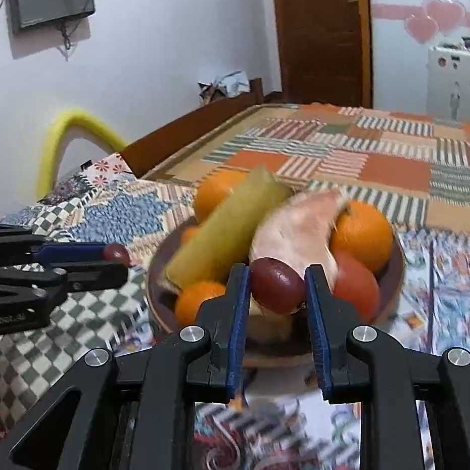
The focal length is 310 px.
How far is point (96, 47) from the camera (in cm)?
119.5
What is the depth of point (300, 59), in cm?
267.3
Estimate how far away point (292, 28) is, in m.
2.539
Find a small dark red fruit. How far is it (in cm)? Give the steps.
Location: (278, 289)
Edges: (264, 307), (286, 264)
Size in pixels = √((286 − 264)² + (307 − 264)²) = 48 px
Actual size ≈ 1.9 cm
Distance = focal length × actual size ÷ size in pixels = 310 × 1.9 ÷ 48 = 12.3 cm
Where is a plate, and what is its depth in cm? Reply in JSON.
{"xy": [295, 350], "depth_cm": 15.8}
